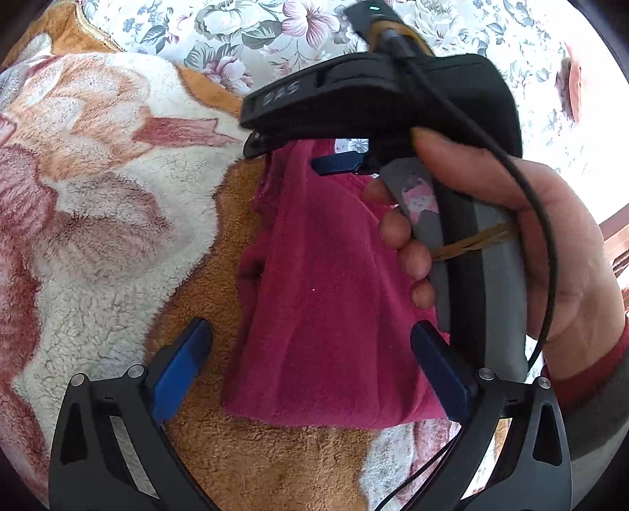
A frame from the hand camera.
The camera's distance to the spot at pixel x=438, y=252 comes out to 0.094 m.
Relative to the camera, the spot at pixel x=121, y=227 sits at a depth of 0.094 m.
The camera is separated from the spot at pixel x=462, y=256 by 0.085 m.
Of the two, the spot at pixel x=362, y=416 and the spot at pixel x=118, y=273, the one nearest the camera is the spot at pixel x=118, y=273.
From the viewpoint of this photo, the spot at pixel x=379, y=197 is 0.117 m away.
